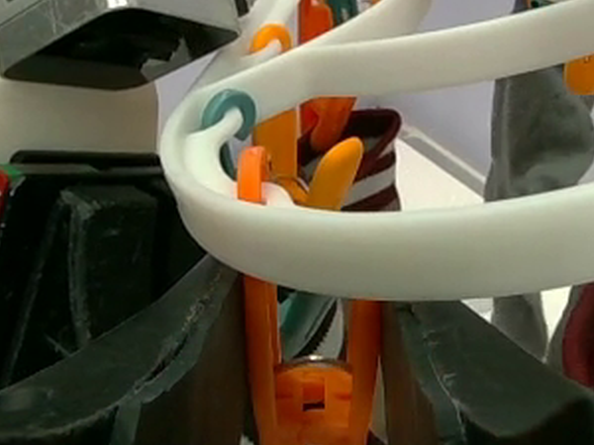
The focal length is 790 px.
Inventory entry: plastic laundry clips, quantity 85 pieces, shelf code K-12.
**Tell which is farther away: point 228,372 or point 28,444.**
point 228,372

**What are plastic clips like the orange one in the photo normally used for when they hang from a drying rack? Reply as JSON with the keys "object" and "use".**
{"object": "orange plastic clip", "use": "holding laundry while it dries"}

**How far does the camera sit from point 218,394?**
around 102 mm

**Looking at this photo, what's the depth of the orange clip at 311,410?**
around 138 mm

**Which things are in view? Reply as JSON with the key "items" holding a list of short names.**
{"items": ["white plastic bar", "orange clips", "teal ring", "dark red and white striped cloth", "grey cloth", "dark gripper fingers"]}

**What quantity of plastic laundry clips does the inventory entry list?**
85 pieces

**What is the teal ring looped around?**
The white plastic bar

